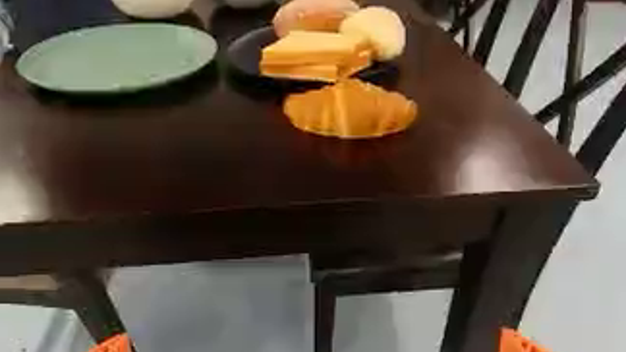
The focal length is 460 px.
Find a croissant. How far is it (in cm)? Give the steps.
Position in the image: (354, 107)
Opposite edges: (284, 109), (416, 109)
Size in the image = 416 - 284 = 132 px
Actual size: about 14.1 cm
Distance = focal length * actual size / size in the image = 460 * 14.1 / 132 = 49.1 cm
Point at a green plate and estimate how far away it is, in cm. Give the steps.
Position in the image: (109, 58)
Opposite edges: (18, 68), (216, 50)
Size in the image = sqrt((216 - 18)^2 + (68 - 50)^2) = 199 px
Actual size: about 25.1 cm
Distance = focal length * actual size / size in the image = 460 * 25.1 / 199 = 58.0 cm
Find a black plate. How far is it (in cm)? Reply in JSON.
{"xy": [242, 55], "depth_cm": 63.6}
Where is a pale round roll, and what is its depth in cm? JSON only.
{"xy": [375, 24], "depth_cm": 62.6}
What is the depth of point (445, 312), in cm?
124.0
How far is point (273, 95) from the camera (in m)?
0.566
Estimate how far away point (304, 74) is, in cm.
56.3
